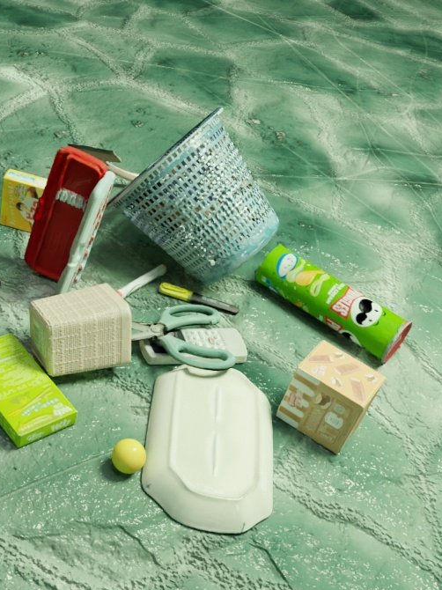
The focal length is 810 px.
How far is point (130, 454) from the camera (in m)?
0.925
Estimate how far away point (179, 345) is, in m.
1.103
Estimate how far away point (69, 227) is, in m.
1.064
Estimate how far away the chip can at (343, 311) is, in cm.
121.6
